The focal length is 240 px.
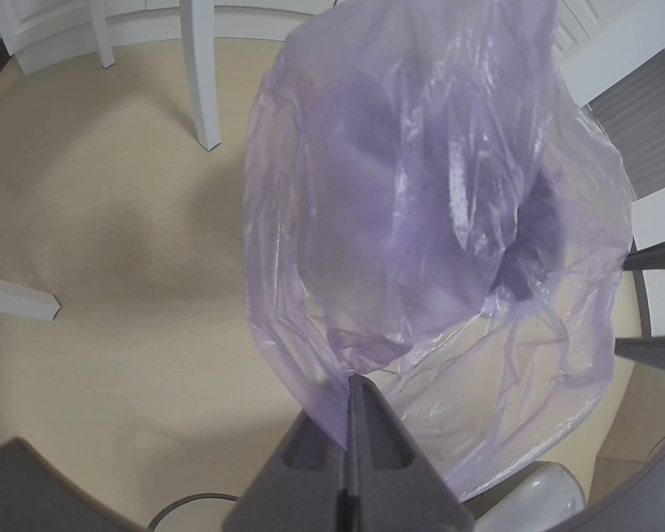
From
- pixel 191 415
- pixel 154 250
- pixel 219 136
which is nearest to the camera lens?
pixel 191 415

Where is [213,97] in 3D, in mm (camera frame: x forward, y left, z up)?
(245, 153, 209)

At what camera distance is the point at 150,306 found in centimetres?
25.9

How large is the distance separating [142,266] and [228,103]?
310 millimetres

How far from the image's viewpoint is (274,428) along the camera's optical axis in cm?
27.0

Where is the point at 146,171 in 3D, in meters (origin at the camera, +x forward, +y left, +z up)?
(0.290, 0.277, 0.135)

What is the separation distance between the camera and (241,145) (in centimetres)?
34.7

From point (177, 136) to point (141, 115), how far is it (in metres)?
0.096

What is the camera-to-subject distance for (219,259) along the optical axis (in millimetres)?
299

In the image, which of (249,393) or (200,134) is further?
(200,134)

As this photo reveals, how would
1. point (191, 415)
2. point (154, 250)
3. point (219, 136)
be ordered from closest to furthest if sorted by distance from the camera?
point (191, 415) → point (154, 250) → point (219, 136)

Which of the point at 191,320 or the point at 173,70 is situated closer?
the point at 191,320

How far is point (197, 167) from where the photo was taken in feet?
1.039

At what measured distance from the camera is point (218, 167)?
0.326 m

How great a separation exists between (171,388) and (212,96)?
360 millimetres

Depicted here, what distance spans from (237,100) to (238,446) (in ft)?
1.766

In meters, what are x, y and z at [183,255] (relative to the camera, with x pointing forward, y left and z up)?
(0.286, 0.194, 0.012)

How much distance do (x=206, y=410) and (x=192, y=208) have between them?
261 millimetres

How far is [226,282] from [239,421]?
6.91 inches

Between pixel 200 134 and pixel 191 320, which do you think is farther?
pixel 200 134

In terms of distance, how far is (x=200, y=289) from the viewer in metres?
0.284

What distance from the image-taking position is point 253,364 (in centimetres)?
28.3

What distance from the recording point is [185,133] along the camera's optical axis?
0.321 m
